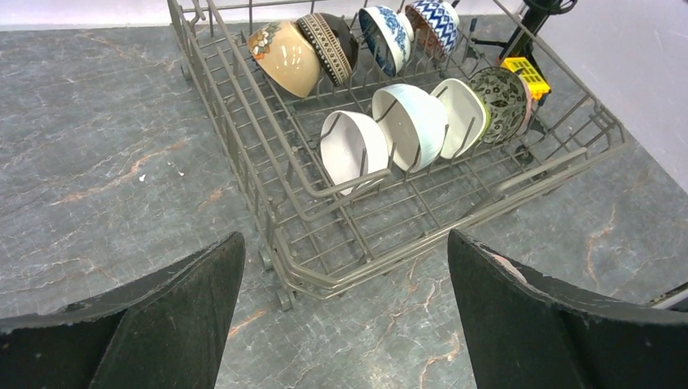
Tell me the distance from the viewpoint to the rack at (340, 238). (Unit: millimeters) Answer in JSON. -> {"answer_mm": 470}
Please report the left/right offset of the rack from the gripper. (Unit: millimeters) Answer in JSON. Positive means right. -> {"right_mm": -9}
